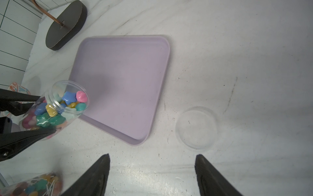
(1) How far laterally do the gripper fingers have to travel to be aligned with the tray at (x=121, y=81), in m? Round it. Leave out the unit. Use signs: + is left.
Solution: 0.08
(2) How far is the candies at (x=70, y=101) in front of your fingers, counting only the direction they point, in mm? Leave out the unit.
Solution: 105
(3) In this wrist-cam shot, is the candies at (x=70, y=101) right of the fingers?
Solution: No
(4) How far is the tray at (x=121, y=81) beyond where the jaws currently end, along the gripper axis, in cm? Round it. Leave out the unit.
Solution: 20
